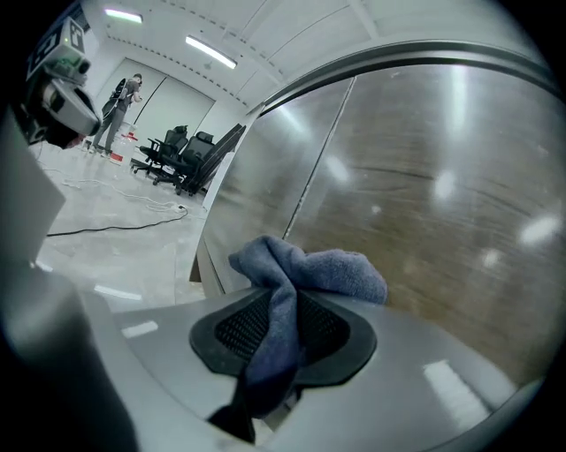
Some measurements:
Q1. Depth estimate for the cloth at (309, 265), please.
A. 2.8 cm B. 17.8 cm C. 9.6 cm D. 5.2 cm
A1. C. 9.6 cm

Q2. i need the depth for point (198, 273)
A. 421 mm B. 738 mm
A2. A. 421 mm

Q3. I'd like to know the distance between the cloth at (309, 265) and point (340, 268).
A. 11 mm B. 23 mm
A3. B. 23 mm

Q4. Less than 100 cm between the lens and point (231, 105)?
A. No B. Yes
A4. A. No

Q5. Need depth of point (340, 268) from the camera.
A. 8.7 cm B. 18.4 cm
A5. A. 8.7 cm

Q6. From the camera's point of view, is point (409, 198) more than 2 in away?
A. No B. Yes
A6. B. Yes

